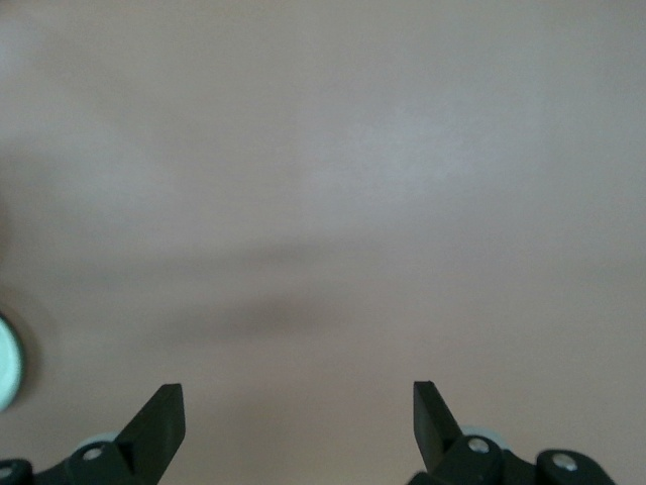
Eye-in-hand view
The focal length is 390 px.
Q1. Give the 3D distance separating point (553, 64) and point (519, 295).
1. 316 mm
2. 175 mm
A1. 1

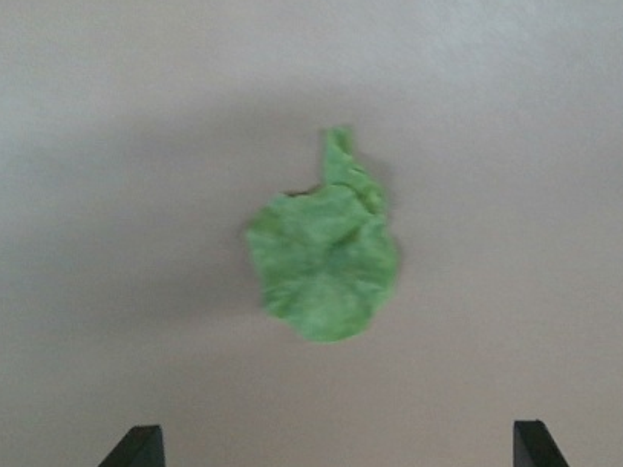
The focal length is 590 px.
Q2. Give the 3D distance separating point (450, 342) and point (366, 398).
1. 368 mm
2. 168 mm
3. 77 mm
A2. 3

